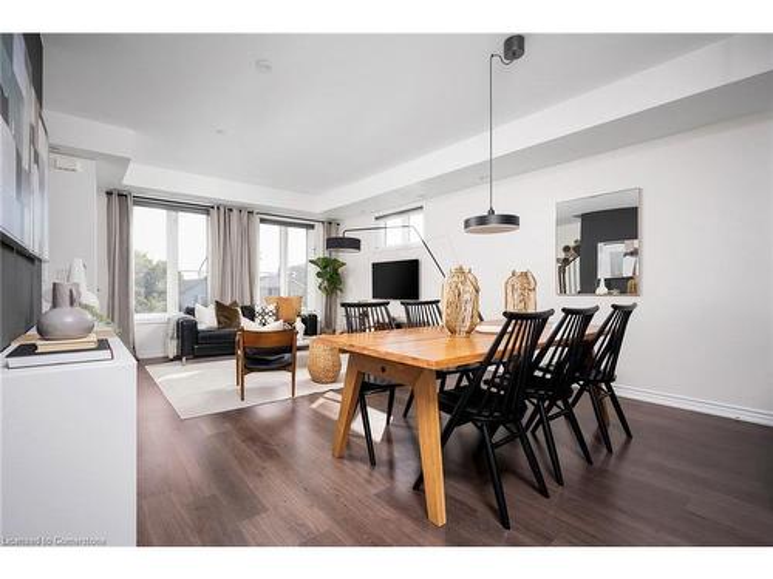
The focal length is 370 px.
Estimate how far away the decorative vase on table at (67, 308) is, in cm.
138.2
